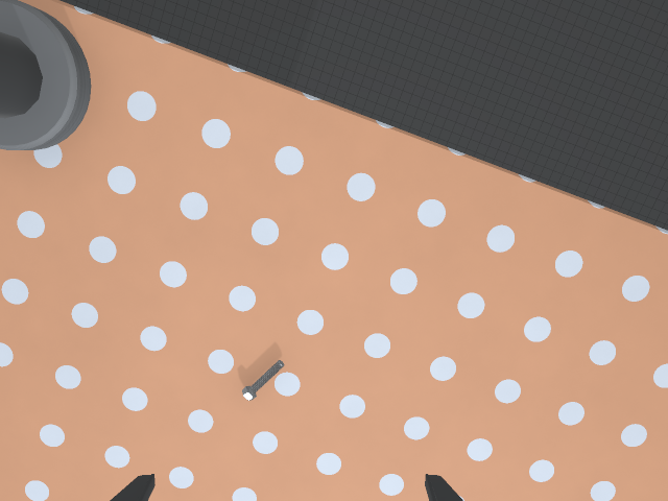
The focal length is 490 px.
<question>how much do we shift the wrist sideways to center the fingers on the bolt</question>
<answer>left 3.4 cm</answer>
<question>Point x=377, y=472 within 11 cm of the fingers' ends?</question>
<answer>no</answer>
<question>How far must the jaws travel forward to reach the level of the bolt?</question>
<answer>17.9 cm</answer>
